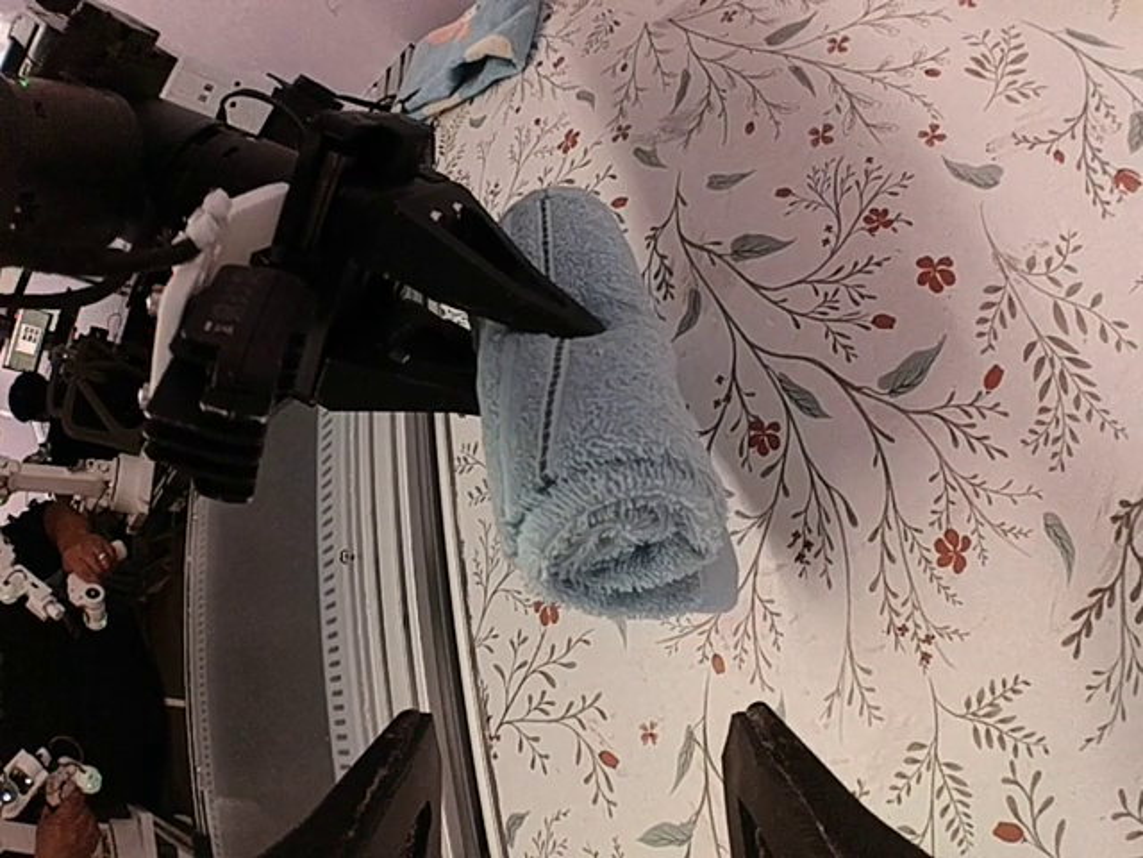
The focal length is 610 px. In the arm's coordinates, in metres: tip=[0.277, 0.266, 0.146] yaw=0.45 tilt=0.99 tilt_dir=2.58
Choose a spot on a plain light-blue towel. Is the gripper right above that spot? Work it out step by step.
Plain light-blue towel: at (609, 499)
Going straight down, the gripper lands at: (826, 667)
Gap right in the picture ≈ -0.008 m
Gap up in the picture ≈ 0.046 m
Picture right, in the arm's axes = (cos(yaw), sin(yaw)) = (cos(0.45), sin(0.45)) = (0.900, 0.435)
Picture up, in the arm's axes = (-sin(yaw), cos(yaw)) = (-0.435, 0.900)
Move = gap right * picture right + gap up * picture up = -0.008 * (0.900, 0.435) + 0.046 * (-0.435, 0.900) = (-0.027, 0.038) m
New position = tip + move = (0.277, 0.266) + (-0.027, 0.038) = (0.250, 0.304) m
Length of the move = sqrt((-0.027)^2 + 0.038^2) = 0.047 m
Lined up (within 0.02 m)? 0.047 >= 0.02, so no
